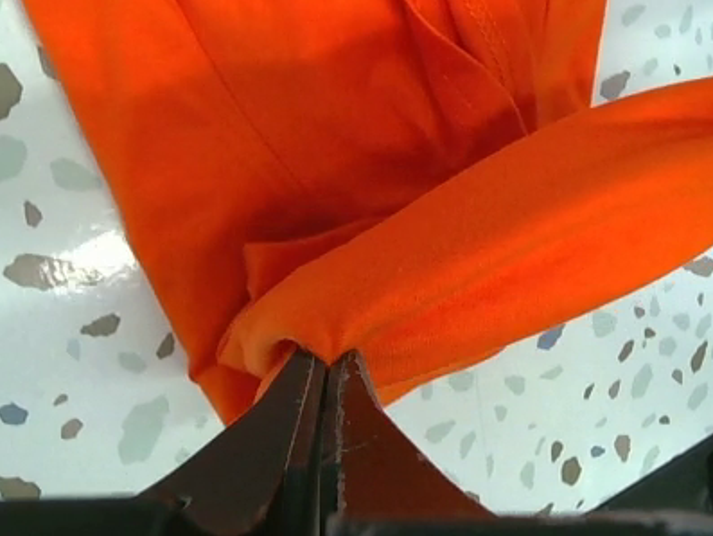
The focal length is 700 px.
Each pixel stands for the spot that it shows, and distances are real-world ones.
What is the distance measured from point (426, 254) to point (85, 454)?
16.8 cm

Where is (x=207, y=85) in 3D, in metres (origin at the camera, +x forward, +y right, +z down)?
(0.237, -0.051, -0.062)

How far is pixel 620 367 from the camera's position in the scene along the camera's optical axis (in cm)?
39.2

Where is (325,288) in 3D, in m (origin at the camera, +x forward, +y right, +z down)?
(0.157, -0.007, 0.004)

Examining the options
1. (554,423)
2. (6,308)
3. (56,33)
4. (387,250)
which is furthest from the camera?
(554,423)

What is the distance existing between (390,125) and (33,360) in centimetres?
15.5

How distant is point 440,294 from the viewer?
0.158m

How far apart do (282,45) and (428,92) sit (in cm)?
6.1

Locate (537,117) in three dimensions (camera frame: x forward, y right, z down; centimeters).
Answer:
(29.2, 7.6, -6.3)

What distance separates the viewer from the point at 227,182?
25.1 centimetres

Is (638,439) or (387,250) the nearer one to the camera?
(387,250)

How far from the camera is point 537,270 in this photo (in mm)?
171

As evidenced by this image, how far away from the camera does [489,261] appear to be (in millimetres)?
163

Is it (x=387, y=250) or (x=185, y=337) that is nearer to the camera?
(x=387, y=250)

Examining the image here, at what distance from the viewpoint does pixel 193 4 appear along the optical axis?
225mm

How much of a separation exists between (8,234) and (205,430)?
106 mm

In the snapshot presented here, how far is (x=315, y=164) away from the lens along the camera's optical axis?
26.3cm

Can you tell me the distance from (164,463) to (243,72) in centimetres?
15.2

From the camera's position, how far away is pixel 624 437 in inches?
16.15

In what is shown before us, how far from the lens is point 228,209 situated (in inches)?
9.98

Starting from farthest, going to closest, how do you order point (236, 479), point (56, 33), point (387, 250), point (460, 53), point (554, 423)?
point (554, 423)
point (460, 53)
point (56, 33)
point (387, 250)
point (236, 479)

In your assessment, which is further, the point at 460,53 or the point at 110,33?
the point at 460,53

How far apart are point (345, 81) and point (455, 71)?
0.137 ft
